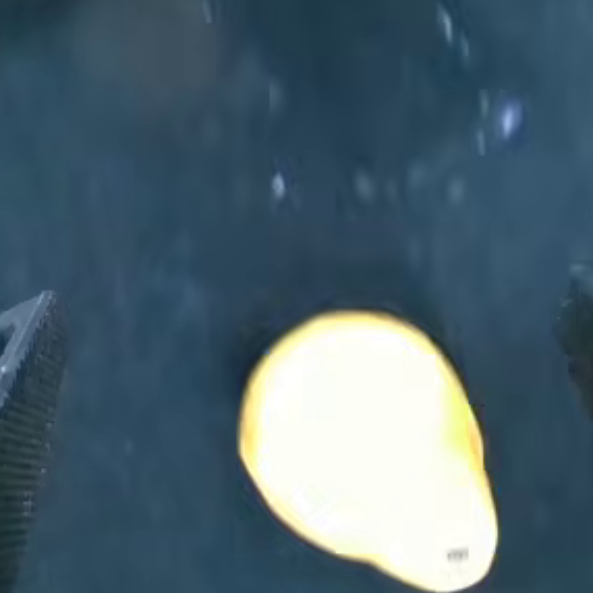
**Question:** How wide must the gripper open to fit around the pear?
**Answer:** To fit around the pear, the fingers should spread 7.2 centimeters.

